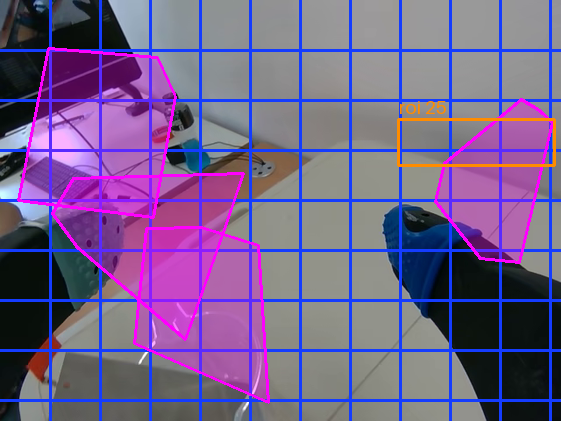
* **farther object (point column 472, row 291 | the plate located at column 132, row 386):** The plate located at column 132, row 386.
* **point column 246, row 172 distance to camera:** 96cm.
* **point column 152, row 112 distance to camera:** 143cm.
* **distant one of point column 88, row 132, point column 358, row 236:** Point column 88, row 132.
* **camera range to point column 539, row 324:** 6cm.
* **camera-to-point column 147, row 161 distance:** 110cm.
